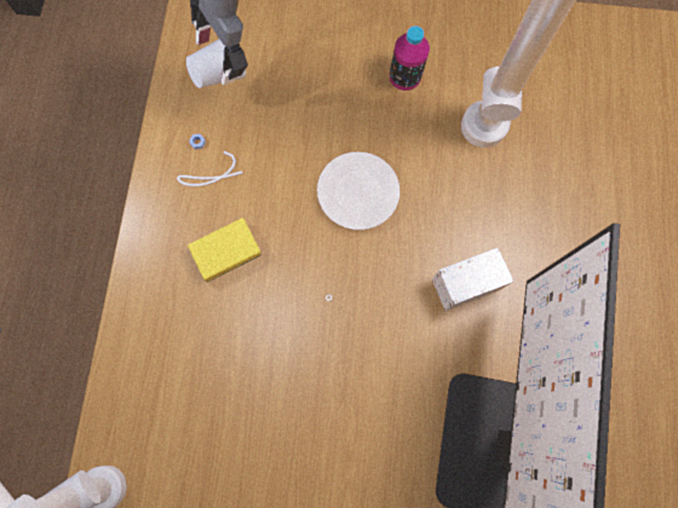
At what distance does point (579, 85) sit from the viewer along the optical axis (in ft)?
4.171

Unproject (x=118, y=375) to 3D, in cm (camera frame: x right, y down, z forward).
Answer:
(-38.6, 21.2, 111.0)

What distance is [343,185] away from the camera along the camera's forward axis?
47.33 inches

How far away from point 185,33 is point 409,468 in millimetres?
944

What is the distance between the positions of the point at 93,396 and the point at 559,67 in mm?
1089

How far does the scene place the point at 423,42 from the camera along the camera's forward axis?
1.142 metres

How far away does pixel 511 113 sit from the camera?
1.099 metres

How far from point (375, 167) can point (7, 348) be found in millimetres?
1252

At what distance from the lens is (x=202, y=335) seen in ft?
3.710

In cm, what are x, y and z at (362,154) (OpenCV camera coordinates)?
(4.5, -19.2, 120.6)

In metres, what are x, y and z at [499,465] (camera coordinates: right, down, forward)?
(0.260, 0.341, 1.054)

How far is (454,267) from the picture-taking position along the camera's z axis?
3.585 feet

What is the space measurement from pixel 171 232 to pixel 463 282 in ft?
1.766

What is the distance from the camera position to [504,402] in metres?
1.107

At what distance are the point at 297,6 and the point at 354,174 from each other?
0.396 metres

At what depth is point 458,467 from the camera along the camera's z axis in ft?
3.539

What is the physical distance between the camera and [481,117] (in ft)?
3.843
